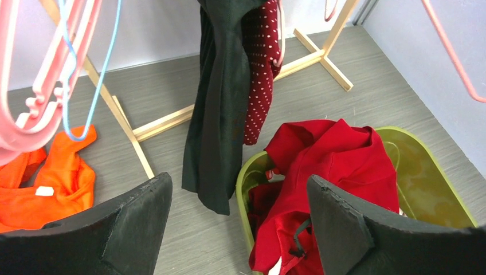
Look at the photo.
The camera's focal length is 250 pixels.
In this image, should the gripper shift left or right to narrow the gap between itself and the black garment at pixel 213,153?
Left
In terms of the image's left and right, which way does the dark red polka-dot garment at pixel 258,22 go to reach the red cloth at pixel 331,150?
Right
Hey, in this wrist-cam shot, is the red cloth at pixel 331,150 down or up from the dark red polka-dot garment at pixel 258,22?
Down
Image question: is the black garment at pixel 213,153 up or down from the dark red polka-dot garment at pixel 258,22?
Down
